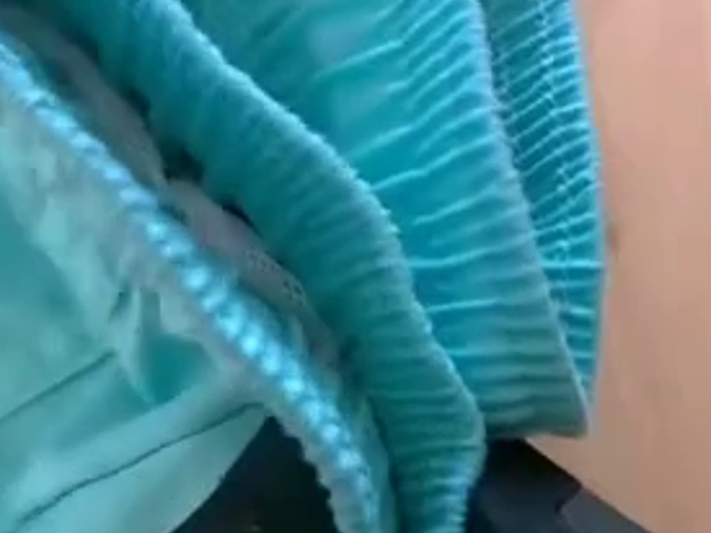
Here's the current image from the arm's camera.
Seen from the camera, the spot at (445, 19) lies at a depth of 10.8 cm.
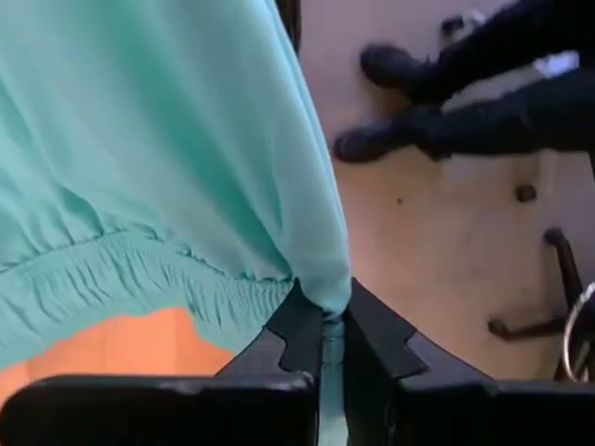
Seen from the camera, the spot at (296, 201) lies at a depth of 10.2 cm.
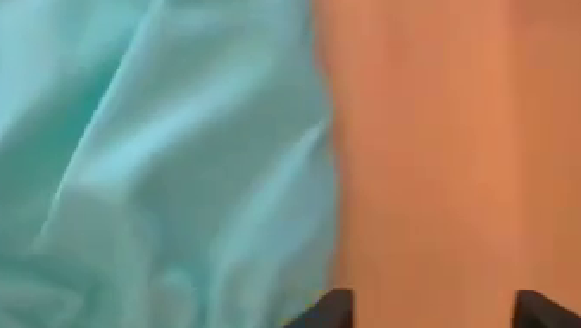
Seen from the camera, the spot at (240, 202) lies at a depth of 20.6 cm.
